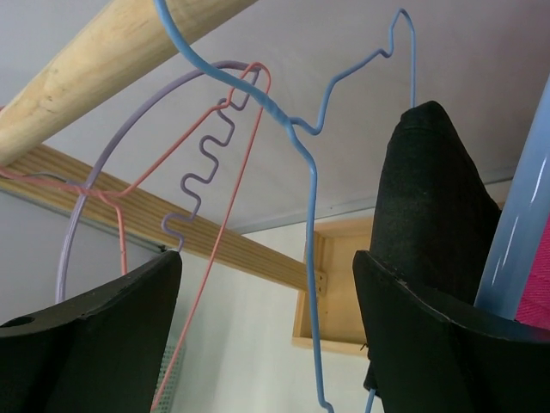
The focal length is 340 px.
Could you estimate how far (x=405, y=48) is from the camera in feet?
1.32

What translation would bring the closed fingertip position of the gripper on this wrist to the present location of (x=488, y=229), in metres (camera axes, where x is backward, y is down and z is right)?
(-0.154, -0.002, 0.198)

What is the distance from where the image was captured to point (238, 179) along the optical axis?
0.65 m

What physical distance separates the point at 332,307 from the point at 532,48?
48.7 centimetres

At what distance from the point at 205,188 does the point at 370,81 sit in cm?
43.0

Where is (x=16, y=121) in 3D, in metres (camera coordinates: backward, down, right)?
(-0.197, -0.052, -0.153)

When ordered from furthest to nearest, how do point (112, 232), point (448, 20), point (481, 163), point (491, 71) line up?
point (112, 232) → point (481, 163) → point (491, 71) → point (448, 20)

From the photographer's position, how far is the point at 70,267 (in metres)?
0.89

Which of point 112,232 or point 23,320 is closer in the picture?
point 23,320

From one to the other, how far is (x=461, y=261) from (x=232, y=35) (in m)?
0.35

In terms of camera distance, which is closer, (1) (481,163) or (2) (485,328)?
(2) (485,328)

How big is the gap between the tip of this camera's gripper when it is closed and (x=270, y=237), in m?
0.67

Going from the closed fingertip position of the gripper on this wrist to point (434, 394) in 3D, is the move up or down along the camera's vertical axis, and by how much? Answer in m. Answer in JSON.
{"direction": "down", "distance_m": 0.022}

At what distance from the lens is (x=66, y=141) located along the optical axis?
0.64 metres

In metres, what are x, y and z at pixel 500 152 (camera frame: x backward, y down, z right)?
(-0.542, -0.092, 0.367)

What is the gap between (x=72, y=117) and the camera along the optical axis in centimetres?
18.4

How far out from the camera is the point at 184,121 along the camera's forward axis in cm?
55.7

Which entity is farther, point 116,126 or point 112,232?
point 112,232

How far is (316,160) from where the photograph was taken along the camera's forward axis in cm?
61.9

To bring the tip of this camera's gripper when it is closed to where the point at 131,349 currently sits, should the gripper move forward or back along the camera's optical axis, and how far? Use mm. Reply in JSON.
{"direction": "back", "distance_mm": 54}

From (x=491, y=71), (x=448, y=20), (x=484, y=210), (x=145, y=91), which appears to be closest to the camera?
(x=484, y=210)

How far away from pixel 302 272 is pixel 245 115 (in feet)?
0.94

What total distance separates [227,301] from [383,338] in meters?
0.74

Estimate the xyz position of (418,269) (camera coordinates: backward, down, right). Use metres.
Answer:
(-0.235, 0.042, 0.101)

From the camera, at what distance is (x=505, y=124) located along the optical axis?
0.49 metres

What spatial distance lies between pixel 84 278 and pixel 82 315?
3.221 ft

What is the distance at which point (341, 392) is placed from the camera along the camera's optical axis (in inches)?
22.24
